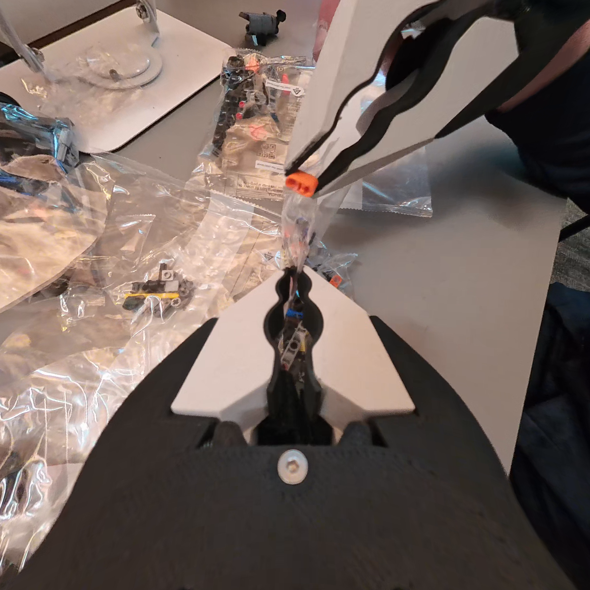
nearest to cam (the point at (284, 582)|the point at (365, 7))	The point at (284, 582).
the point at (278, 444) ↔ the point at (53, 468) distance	127 mm.
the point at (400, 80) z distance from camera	130 mm.
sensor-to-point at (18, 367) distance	152 mm.
